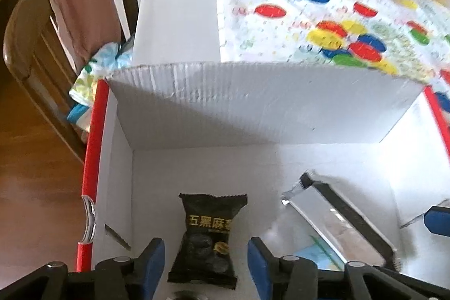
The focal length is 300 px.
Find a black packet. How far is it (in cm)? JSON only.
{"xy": [201, 259], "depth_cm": 23.0}
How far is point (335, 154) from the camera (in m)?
0.30
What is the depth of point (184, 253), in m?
0.23
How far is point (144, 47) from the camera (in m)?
0.37
